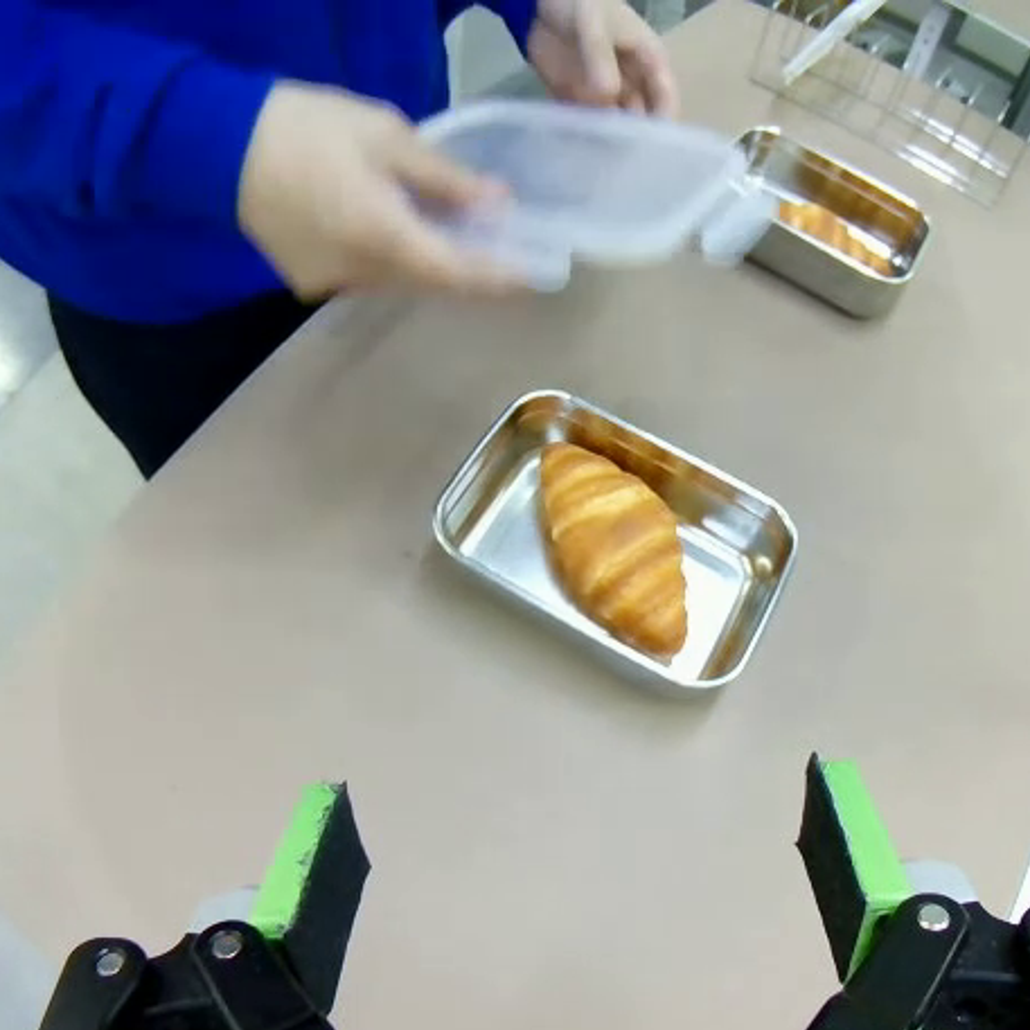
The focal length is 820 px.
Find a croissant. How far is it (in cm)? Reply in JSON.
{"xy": [611, 530], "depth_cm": 45.2}
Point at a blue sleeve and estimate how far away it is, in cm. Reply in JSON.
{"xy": [80, 113], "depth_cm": 30.2}
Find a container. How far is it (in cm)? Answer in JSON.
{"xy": [846, 237], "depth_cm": 62.1}
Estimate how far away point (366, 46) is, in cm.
46.8
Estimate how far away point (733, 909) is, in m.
0.406
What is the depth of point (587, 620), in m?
0.466
